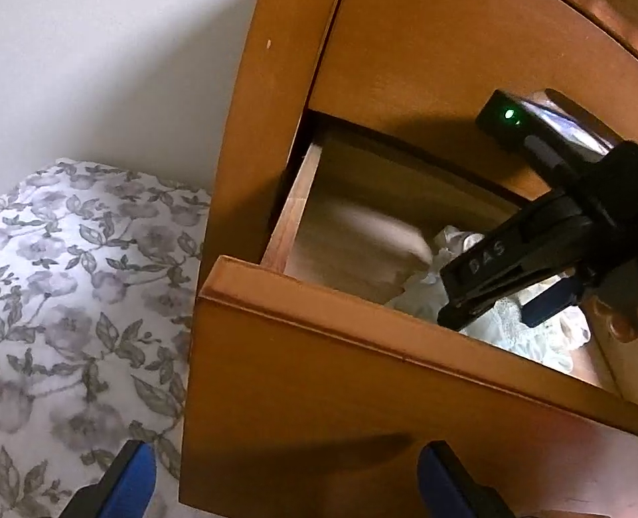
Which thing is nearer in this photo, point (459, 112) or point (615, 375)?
point (459, 112)

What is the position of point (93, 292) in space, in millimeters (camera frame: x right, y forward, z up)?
(-261, 423, -30)

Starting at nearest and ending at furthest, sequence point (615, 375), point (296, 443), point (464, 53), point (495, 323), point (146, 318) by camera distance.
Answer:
point (296, 443) < point (464, 53) < point (495, 323) < point (615, 375) < point (146, 318)

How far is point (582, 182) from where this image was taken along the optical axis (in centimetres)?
14.3

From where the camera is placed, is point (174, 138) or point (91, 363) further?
point (174, 138)

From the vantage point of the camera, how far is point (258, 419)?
121 millimetres

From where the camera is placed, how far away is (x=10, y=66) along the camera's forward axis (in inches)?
23.25

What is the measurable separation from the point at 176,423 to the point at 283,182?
0.754 feet

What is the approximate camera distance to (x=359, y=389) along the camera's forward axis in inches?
4.29

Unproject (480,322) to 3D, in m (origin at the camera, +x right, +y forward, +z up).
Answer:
(0.109, 0.258, -0.039)

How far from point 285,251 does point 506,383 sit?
0.115 meters

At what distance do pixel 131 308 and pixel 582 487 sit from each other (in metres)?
0.444

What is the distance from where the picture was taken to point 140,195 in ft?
2.021

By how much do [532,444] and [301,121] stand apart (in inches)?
9.06

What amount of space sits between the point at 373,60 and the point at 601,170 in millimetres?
156

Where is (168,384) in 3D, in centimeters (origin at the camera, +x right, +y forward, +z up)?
(-14.5, 36.0, -11.8)

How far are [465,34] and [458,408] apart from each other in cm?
22.5

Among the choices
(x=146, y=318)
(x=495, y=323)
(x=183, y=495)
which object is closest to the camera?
(x=183, y=495)

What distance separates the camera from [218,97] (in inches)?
24.58

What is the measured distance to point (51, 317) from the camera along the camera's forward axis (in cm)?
37.4

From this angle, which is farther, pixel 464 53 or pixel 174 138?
pixel 174 138

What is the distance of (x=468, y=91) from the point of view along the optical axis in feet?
0.790

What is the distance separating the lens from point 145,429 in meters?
0.314
